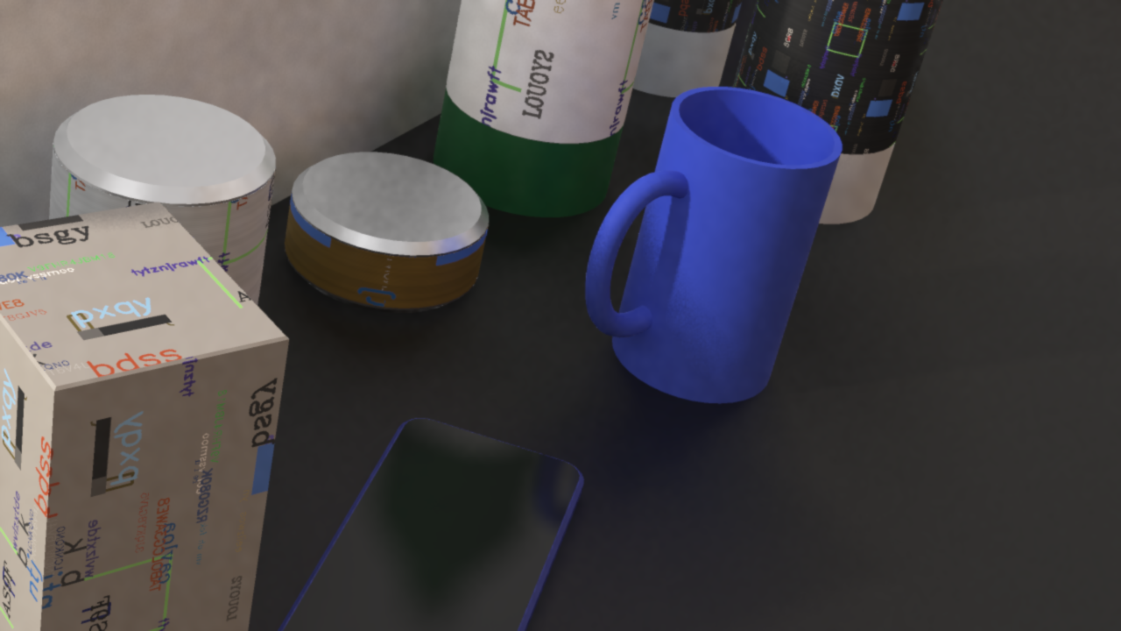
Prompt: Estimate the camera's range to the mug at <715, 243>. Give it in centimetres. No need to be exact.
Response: By my estimate, the mug at <715, 243> is 69 cm from the camera.

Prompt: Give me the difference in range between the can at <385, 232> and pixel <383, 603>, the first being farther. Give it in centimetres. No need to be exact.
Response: The can at <385, 232> is more remote from the camera than pixel <383, 603> by 15 cm.

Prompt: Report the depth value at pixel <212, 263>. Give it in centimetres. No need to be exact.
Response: Pixel <212, 263> is at a depth of 51 cm.

